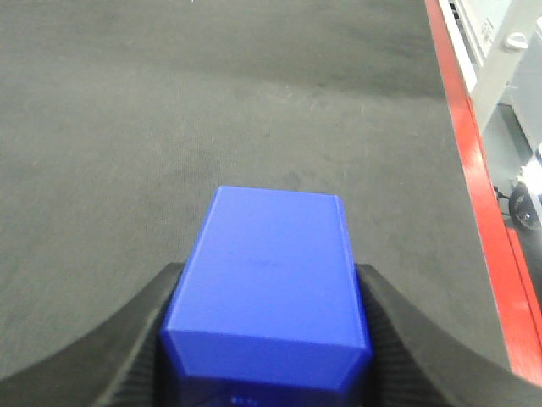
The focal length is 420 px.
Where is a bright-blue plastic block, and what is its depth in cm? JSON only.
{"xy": [264, 330], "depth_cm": 9.1}
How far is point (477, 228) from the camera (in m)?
0.42
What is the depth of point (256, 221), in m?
0.13
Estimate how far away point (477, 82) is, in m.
0.61
